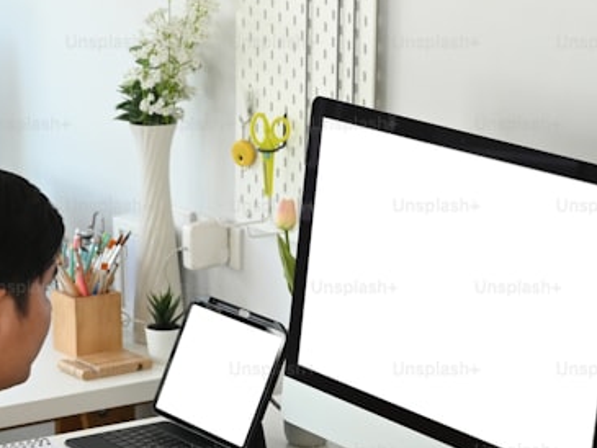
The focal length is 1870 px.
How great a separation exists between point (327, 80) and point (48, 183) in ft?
2.78

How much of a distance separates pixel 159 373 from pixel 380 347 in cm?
66

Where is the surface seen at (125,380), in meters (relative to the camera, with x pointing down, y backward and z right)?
(0.24, -2.81, -0.26)

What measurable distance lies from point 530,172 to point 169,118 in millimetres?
999

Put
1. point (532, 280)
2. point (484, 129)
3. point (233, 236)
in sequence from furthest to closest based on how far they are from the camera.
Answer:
1. point (233, 236)
2. point (484, 129)
3. point (532, 280)

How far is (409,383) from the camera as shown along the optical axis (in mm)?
2237

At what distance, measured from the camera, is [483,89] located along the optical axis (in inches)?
96.8

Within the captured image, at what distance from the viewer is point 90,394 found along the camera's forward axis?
2.75 metres

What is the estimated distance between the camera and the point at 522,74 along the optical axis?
2398 mm

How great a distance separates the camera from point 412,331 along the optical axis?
2222 mm

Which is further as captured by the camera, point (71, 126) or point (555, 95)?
point (71, 126)

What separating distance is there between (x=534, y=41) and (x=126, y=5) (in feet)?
3.06

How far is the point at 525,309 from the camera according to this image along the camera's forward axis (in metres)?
2.07

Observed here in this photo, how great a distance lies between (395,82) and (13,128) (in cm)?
107

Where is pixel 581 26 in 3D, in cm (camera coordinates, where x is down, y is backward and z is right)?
(-24, -231, 34)

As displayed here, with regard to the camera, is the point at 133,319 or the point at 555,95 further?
the point at 133,319

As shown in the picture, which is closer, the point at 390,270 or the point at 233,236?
the point at 390,270

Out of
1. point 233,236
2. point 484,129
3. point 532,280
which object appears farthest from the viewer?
point 233,236

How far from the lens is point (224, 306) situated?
260cm

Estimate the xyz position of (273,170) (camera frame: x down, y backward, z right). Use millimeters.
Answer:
(-80, -2826, -37)

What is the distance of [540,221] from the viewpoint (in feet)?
6.68

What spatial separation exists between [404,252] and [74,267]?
0.79m

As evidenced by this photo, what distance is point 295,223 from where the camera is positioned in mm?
2706
